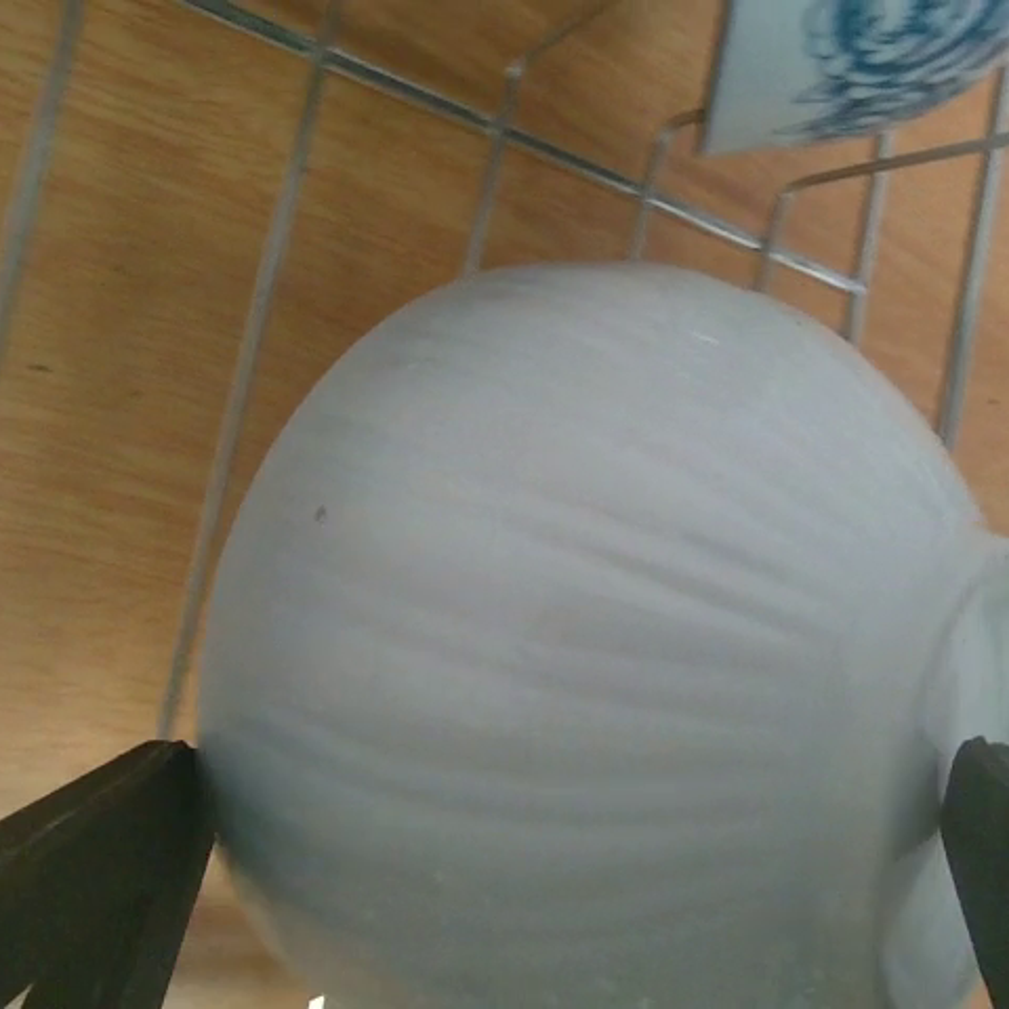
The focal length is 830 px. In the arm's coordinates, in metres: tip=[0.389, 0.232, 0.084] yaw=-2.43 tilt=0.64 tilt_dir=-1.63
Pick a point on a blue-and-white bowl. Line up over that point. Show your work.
Blue-and-white bowl: pixel (850, 64)
Going straight down, the gripper lands at: (575, 791)
Gap right in the image ≈ 0.030 m
Gap up in the image ≈ 0.085 m
Image right, in the arm's axes = (cos(yaw), sin(yaw)) = (cos(-2.43), sin(-2.43)) = (-0.757, -0.653)
Image up, in the arm's axes = (-sin(yaw), cos(yaw)) = (0.653, -0.757)
Move = gap right * image right + gap up * image up = 0.030 * (-0.757, -0.653) + 0.085 * (0.653, -0.757) = (0.033, -0.084) m
Target = tip + move = (0.389, 0.232) + (0.033, -0.084) = (0.422, 0.148) m
Length of the move = sqrt(0.033^2 + (-0.084)^2) = 0.090 m
Already lined up (within 0.02 m)? 0.090 >= 0.02, so no
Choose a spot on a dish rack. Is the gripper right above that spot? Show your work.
Dish rack: pixel (263, 314)
Going straight down, the gripper lands at: (575, 791)
Gap right in the image ≈ -0.026 m
Gap up in the image ≈ 0.066 m
Image right, in the arm's axes = (cos(yaw), sin(yaw)) = (cos(-2.43), sin(-2.43)) = (-0.757, -0.653)
Image up, in the arm's axes = (-sin(yaw), cos(yaw)) = (0.653, -0.757)
Move = gap right * image right + gap up * image up = -0.026 * (-0.757, -0.653) + 0.066 * (0.653, -0.757) = (0.063, -0.033) m
Target = tip + move = (0.389, 0.232) + (0.063, -0.033) = (0.452, 0.199) m
Length of the move = sqrt(0.063^2 + (-0.033)^2) = 0.071 m
Lined up (within 0.02 m)? 0.071 >= 0.02, so no
